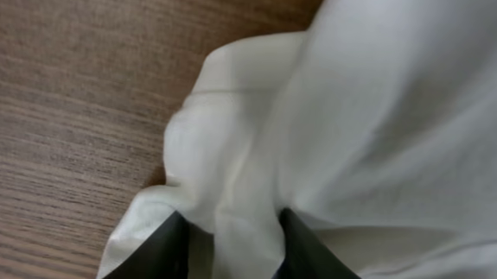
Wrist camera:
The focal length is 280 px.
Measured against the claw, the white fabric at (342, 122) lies right.
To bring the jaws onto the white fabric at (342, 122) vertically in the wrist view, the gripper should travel 4 centimeters up.
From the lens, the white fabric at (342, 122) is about 9 centimeters away.
